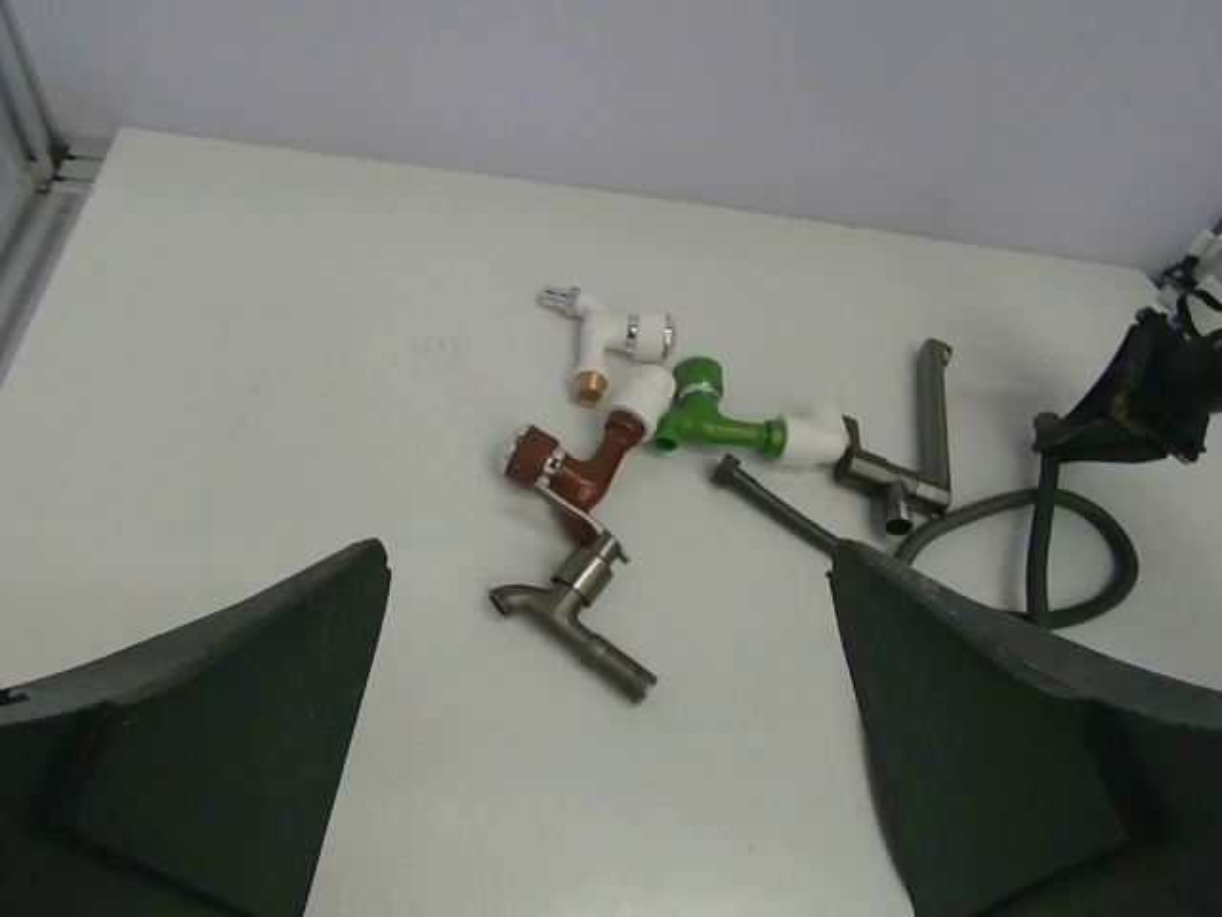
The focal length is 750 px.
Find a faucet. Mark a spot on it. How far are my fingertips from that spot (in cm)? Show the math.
Where the fingertips would meet: at (607, 557), depth ~ 14.9 cm
Faucet: at (579, 581), depth ~ 43.5 cm
Ahead = object depth - fingertip depth = 43.5 - 14.9 = 28.6 cm
Right of the fingertips ~ -1.9 cm
Down from the fingertips ~ 4.7 cm
Straight-line distance = sqrt(ahead**2 + right**2 + down**2) = sqrt(28.6**2 + (-1.9)**2 + 4.7**2) = 29.0 cm
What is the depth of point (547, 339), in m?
0.581
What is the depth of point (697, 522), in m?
0.512
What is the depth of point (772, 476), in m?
0.553
